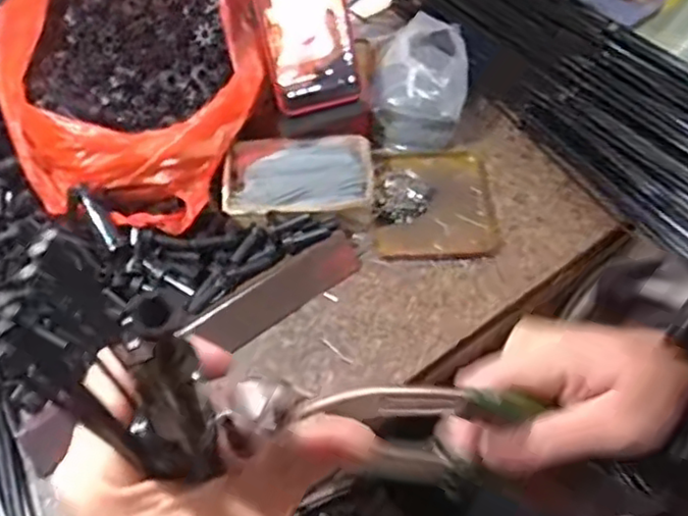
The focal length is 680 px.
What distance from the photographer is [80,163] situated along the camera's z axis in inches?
21.69

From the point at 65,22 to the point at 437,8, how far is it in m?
0.37

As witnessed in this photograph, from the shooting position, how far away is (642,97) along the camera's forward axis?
0.63 meters

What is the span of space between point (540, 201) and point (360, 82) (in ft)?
0.63

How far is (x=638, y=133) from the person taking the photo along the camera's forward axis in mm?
606

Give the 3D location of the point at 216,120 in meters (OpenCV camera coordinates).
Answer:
(-0.106, -0.114, 0.561)

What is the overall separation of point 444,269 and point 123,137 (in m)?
0.28

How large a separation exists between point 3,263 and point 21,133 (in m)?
0.11

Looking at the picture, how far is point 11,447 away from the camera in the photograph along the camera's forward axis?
18.43 inches

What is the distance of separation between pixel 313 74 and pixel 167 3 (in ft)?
0.55

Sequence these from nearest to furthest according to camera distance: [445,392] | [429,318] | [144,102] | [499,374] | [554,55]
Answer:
1. [445,392]
2. [499,374]
3. [429,318]
4. [144,102]
5. [554,55]

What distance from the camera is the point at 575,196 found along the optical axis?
1.994 feet

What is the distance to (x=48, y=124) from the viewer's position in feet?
1.78

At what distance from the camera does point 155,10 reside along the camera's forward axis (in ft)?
2.04

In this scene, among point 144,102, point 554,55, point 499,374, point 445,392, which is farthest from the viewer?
point 554,55

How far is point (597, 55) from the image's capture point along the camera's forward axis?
2.182 ft

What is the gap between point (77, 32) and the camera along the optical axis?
23.86 inches

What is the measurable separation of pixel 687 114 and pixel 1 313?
0.60m

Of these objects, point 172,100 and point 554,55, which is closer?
point 172,100

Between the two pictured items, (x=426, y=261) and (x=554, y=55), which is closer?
(x=426, y=261)

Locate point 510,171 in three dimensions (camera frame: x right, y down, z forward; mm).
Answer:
(153, -79, 629)

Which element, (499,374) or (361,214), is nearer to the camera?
(499,374)

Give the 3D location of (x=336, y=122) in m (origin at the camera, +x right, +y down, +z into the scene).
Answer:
(-0.007, -0.122, 0.611)
